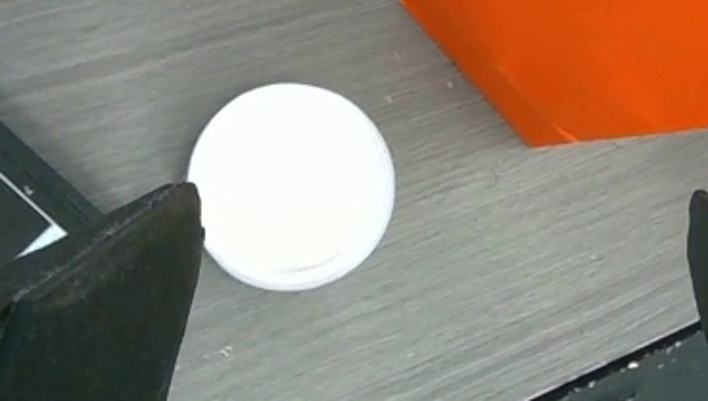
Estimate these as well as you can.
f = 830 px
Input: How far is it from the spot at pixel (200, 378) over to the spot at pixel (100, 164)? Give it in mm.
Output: 111
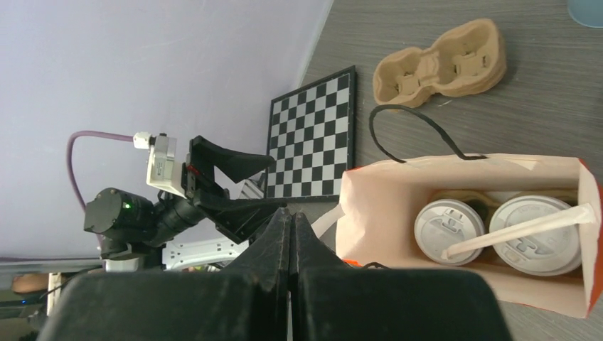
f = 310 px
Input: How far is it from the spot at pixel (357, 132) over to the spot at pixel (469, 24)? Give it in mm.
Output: 296
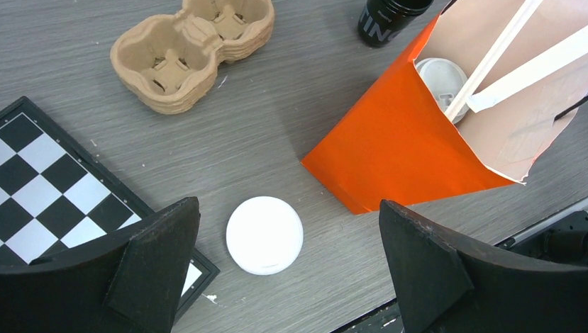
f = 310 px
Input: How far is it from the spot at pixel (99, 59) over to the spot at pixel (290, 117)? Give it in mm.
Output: 273
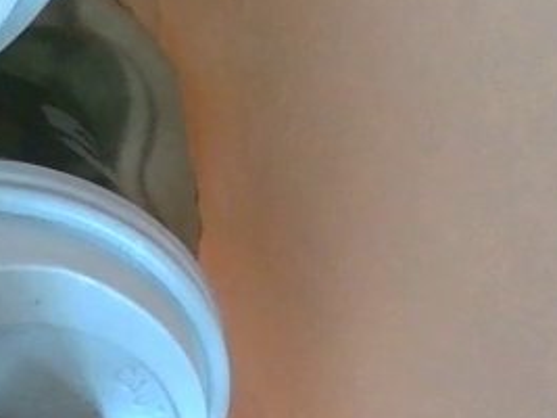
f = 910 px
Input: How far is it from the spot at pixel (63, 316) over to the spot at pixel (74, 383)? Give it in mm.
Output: 13
